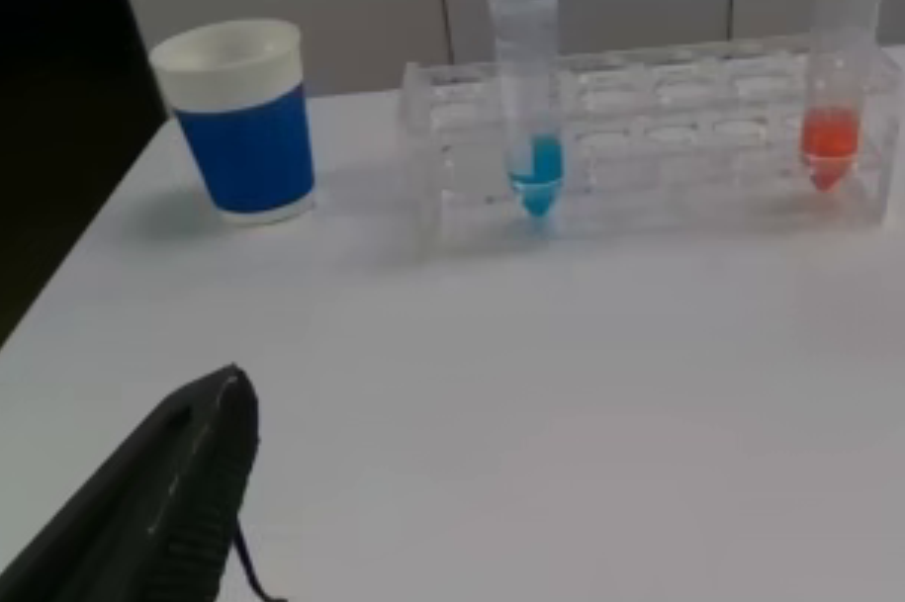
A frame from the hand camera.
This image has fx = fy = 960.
**Estimate the width of the blue-banded paper cup: is it below 0.14 metres? Yes or no?**
Yes

**what sideways direction should the blue-banded paper cup move in to be centred in the image horizontally?**
right

